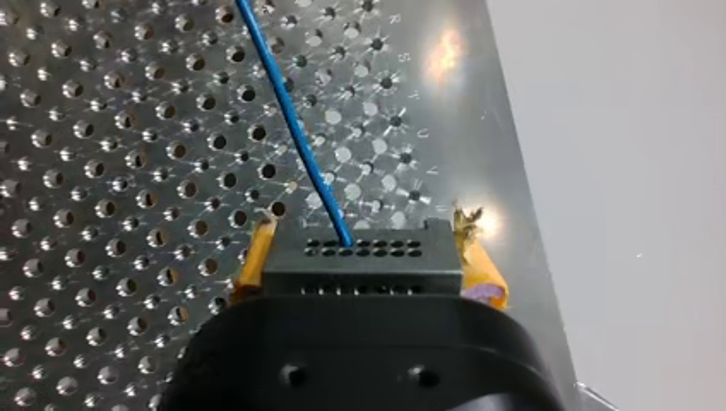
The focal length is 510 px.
By my estimate, the surface at <331, 88> is 26.0 cm from the camera.
The range from the camera to the surface at <519, 252> is 27.2 cm.
The range from the camera to the surface at <622, 160> is 27.6 cm.
